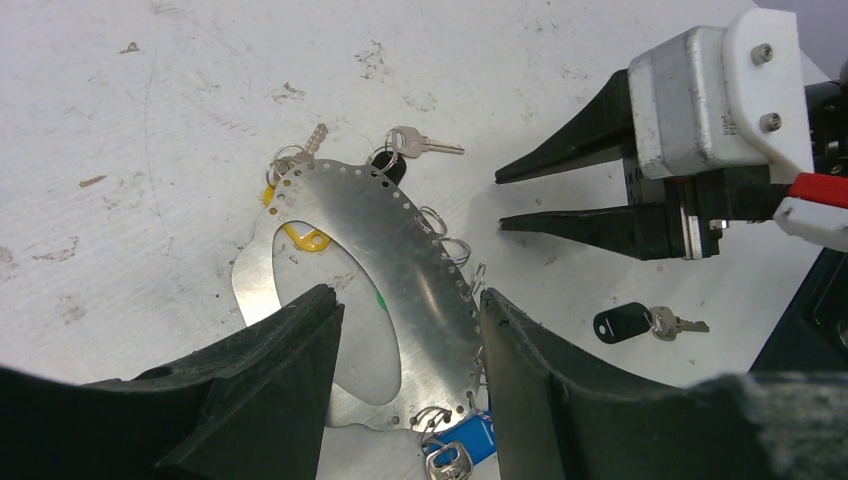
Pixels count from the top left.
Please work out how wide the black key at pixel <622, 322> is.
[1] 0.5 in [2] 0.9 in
2
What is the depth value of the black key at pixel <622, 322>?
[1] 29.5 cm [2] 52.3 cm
1
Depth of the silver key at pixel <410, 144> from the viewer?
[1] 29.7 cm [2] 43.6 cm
1
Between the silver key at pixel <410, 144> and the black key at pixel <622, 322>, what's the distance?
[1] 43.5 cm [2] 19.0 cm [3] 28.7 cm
2
